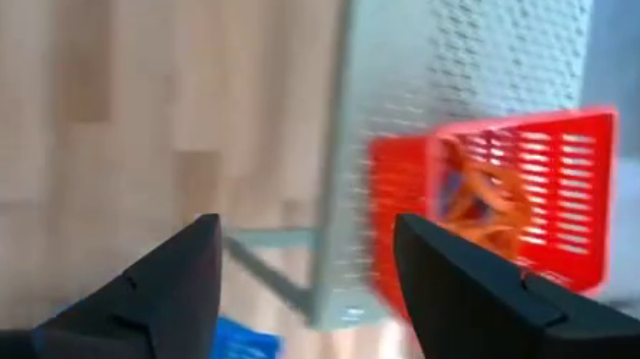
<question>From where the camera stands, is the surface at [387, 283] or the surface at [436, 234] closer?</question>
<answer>In this photo, of the surface at [387, 283] and the surface at [436, 234], the one closer to the camera is the surface at [436, 234].</answer>
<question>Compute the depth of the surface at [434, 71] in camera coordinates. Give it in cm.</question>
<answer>The surface at [434, 71] appears at a camera distance of 27.2cm.</answer>
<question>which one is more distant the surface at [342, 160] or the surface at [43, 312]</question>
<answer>When the surface at [342, 160] and the surface at [43, 312] are compared by camera distance, the farther is the surface at [43, 312].</answer>
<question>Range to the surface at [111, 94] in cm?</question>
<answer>The depth of the surface at [111, 94] is 29.9cm.</answer>
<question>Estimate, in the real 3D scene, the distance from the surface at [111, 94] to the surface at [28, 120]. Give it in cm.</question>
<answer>A straight line from the surface at [111, 94] to the surface at [28, 120] would be 5.4cm long.</answer>
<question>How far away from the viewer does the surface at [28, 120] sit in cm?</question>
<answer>The image puts the surface at [28, 120] at a depth of 27.3cm.</answer>
